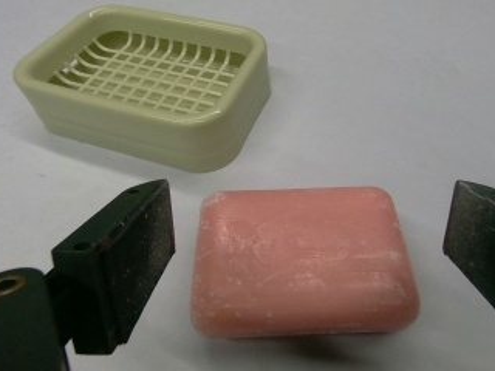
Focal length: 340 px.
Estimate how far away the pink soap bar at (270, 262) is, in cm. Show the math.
Physical size: about 7.3 cm
Opposite edges: (195, 265), (407, 258)
Size in the image = sqrt((407 - 195)^2 + (265 - 258)^2) = 212 px
Distance = focal length * physical size / size in the image = 340 * 7.3 / 212 = 11.7 cm
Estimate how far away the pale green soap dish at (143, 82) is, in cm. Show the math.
Physical size: about 13.0 cm
Opposite edges: (19, 64), (262, 107)
Size in the image = sqrt((262 - 19)^2 + (107 - 64)^2) = 247 px
Distance = focal length * physical size / size in the image = 340 * 13.0 / 247 = 17.9 cm
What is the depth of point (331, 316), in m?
0.106
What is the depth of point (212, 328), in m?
0.107
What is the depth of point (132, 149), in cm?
17.4
